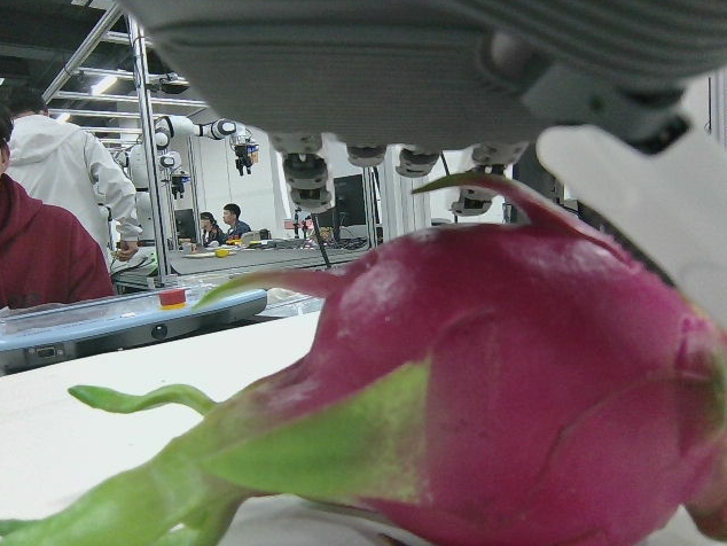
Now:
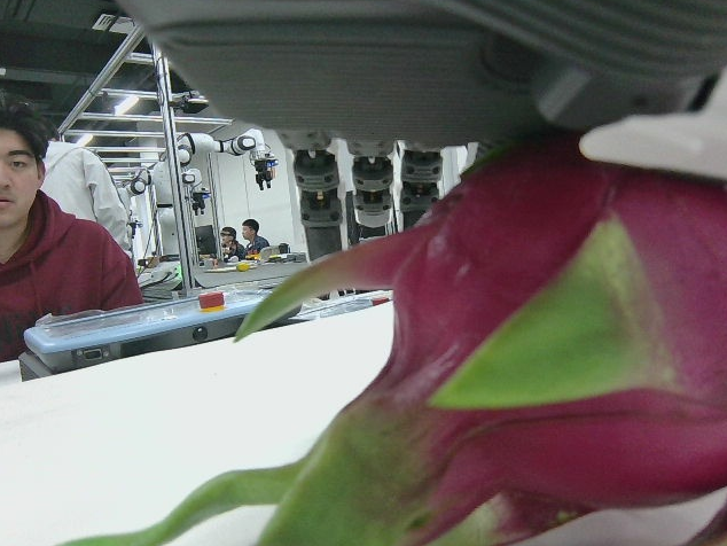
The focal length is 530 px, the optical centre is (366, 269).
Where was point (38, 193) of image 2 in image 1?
[3, 177]
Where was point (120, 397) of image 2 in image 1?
[62, 405]
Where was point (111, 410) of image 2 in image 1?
[50, 420]
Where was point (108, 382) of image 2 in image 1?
[53, 387]
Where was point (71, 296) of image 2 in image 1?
[38, 284]
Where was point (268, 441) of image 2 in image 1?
hidden
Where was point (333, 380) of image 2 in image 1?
hidden
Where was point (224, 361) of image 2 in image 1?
[176, 366]
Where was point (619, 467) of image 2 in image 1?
out of view
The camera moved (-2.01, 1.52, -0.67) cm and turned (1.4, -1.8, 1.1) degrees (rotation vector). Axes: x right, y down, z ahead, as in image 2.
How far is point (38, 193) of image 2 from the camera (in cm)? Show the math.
Match in image 1: (3, 177)
Lens distortion: small
With the camera's turn undone = (3, 177) rotated by (-1.4, 1.8, -1.1) degrees = (27, 199)
Disparity in x = 27 - 38 = -11 px
Pixels from centre = 27 - 366 = -339 px
Depth = (focal length * move right - pixels from centre * move ahead) / disparity = (530 * (-2.01) - (-339) * (-0.67)) / (-11) = (-1065.3 - 227.13) / (-11) = -1292.43 / (-11) = 117.5 cm
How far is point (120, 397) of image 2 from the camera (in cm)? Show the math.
Match in image 1: (62, 405)
Lens distortion: small
With the camera's turn undone = (62, 405) rotated by (-1.4, 1.8, -1.1) degrees = (85, 422)
Disparity in x = 85 - 120 = -35 px
Pixels from centre = 85 - 366 = -281 px
Depth = (focal length * move right - pixels from centre * move ahead) / disparity = (530 * (-2.01) - (-281) * (-0.67)) / (-35) = (-1065.3 - 188.27) / (-35) = -1253.57 / (-35) = 35.8 cm
